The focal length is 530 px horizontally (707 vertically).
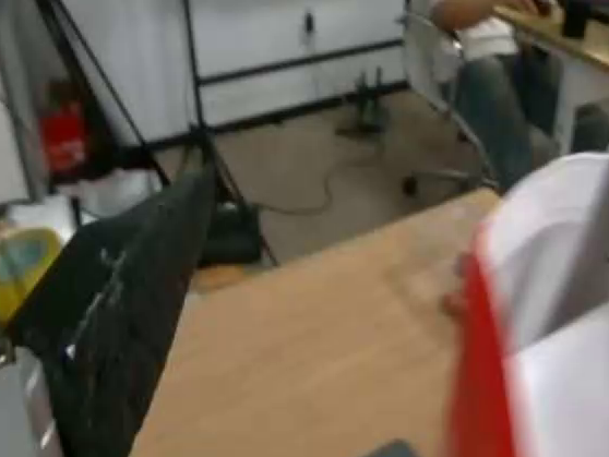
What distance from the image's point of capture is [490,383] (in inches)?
6.33

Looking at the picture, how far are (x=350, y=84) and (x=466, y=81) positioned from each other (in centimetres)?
142.9

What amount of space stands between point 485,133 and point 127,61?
1829 millimetres

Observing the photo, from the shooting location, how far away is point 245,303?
666 millimetres

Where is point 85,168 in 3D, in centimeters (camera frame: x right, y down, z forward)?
(-96.2, -20.3, 249.7)

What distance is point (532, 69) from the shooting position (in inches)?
74.92

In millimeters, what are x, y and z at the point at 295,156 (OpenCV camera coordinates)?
(-42, -292, 2902)

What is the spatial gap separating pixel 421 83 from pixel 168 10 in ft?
4.526

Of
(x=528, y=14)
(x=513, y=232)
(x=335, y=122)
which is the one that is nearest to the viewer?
(x=513, y=232)

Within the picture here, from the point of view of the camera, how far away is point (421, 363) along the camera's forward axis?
575mm

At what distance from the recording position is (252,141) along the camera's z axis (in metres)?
3.046

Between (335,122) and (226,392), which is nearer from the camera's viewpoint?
(226,392)

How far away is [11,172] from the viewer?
1661 millimetres

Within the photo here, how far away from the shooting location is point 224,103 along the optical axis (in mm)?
3015

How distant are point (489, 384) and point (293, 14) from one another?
299.6 centimetres

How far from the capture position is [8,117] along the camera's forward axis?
5.264 ft

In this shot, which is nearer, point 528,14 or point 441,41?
point 528,14

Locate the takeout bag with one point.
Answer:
(559, 416)
